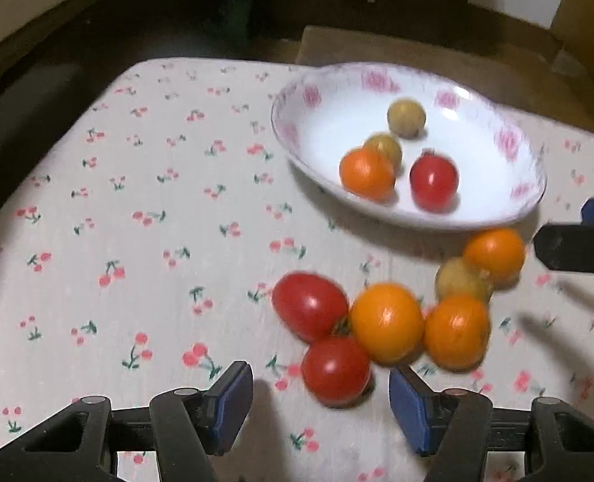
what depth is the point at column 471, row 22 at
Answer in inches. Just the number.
49.1
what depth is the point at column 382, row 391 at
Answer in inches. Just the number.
6.9
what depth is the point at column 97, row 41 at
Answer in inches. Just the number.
13.8
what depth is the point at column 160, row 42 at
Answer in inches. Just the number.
20.3
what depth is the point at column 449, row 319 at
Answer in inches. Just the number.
6.8
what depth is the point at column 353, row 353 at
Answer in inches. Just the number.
6.4
